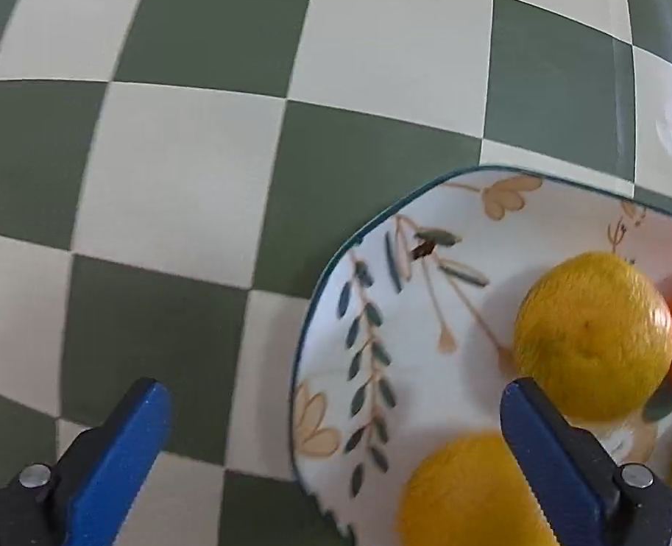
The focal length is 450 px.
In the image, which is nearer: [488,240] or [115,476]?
[115,476]

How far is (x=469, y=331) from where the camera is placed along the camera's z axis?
0.160m

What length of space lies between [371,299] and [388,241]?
0.021m

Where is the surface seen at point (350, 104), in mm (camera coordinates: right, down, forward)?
(6, -65, 165)

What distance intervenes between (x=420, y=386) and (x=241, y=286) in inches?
2.98

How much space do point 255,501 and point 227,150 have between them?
14.1 centimetres

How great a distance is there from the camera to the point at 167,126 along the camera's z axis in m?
0.163

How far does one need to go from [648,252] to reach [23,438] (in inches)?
11.31

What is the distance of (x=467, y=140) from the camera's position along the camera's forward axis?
16.7 centimetres

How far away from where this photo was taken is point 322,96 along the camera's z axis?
16.5 centimetres

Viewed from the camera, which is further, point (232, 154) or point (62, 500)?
point (232, 154)

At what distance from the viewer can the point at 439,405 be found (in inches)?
6.33

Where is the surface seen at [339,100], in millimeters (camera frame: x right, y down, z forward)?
(1, -66, 165)

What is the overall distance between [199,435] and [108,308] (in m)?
0.062

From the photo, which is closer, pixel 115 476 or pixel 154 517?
pixel 115 476

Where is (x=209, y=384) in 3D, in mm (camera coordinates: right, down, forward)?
(-49, 43, 166)

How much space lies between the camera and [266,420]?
16.7cm

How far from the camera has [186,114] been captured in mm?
164

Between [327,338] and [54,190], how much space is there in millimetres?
131

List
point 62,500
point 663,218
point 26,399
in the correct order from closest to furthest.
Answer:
1. point 62,500
2. point 663,218
3. point 26,399

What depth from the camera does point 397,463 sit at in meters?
0.159

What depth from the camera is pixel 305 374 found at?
139mm

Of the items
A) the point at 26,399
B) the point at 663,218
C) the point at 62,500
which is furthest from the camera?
the point at 26,399
